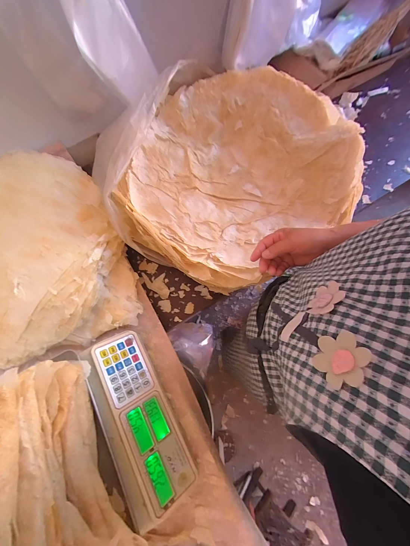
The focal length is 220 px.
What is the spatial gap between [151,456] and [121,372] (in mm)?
156

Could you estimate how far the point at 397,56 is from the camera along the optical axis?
0.669m

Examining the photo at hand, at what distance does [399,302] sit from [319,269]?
12.9 centimetres

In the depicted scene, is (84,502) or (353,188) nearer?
(84,502)

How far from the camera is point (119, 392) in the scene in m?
0.410

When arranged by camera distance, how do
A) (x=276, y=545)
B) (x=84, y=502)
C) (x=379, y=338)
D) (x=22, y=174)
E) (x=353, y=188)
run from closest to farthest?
(x=379, y=338)
(x=84, y=502)
(x=353, y=188)
(x=22, y=174)
(x=276, y=545)

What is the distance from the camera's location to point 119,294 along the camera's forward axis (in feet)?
1.689

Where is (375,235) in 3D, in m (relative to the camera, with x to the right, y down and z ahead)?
(0.186, -0.041, 0.236)

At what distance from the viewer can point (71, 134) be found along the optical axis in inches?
27.30

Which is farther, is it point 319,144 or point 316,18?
point 316,18

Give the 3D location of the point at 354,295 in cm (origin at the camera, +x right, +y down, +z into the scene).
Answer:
(14.1, 2.1, 20.2)

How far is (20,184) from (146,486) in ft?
2.381

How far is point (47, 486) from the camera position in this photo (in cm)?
25.9

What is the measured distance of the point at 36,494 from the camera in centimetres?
24.6

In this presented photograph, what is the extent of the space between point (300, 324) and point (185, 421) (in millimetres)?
361

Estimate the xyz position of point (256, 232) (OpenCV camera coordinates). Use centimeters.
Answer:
(11.9, -9.5, 49.8)

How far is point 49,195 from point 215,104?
0.522 m

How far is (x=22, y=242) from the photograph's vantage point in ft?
1.649

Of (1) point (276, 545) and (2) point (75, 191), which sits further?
(1) point (276, 545)

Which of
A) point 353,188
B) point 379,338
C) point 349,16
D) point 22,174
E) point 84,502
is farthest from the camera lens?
point 349,16

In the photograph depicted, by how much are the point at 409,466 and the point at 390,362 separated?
0.055 meters

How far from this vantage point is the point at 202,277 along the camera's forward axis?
46.8 centimetres

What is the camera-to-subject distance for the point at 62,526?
0.827 feet
